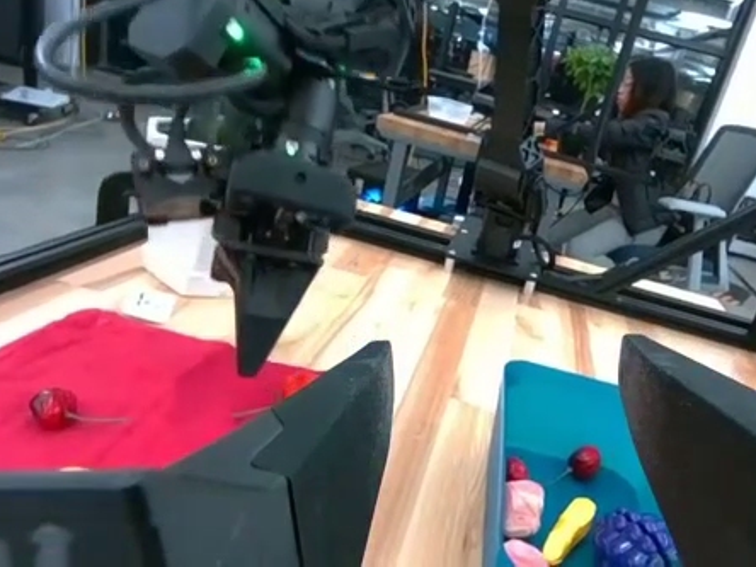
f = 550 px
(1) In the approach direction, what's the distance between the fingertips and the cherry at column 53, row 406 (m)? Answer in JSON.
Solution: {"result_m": 0.175}
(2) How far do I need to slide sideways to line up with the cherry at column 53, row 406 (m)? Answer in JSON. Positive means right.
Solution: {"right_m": -0.245}
